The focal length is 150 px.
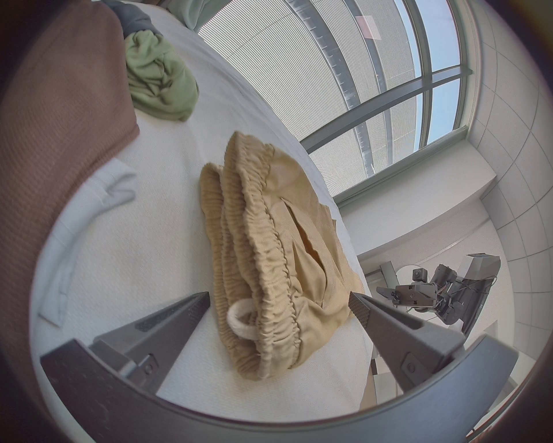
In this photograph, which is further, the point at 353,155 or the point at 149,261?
the point at 353,155

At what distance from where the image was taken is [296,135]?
4.346 feet

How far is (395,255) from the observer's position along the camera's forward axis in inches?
79.51

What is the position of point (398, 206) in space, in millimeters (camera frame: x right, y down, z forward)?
(1620, -198, 1627)

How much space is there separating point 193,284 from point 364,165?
2104mm

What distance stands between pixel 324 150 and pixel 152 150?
1.619 m

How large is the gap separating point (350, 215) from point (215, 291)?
86.71 inches

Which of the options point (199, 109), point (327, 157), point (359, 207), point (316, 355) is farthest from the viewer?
point (359, 207)

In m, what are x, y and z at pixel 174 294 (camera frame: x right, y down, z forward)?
(-0.056, 0.040, 0.068)

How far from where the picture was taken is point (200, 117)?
0.154 m

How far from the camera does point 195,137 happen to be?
13.3 cm

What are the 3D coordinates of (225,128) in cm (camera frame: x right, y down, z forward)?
(-7.5, -13.8, 19.3)

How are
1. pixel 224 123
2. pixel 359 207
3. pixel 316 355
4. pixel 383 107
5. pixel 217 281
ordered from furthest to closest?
pixel 359 207, pixel 383 107, pixel 224 123, pixel 316 355, pixel 217 281

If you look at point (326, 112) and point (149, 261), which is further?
point (326, 112)

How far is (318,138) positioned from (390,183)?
4.194 feet

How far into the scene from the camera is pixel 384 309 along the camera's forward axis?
0.064 m

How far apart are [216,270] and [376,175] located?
2.217 metres

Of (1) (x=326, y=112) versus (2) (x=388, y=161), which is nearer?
(1) (x=326, y=112)

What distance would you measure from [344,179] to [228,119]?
1926 millimetres

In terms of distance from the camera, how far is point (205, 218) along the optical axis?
10.7 centimetres

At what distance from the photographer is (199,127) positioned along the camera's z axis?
5.74 inches

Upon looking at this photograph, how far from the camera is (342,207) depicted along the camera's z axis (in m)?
2.028

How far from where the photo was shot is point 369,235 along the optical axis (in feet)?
5.887
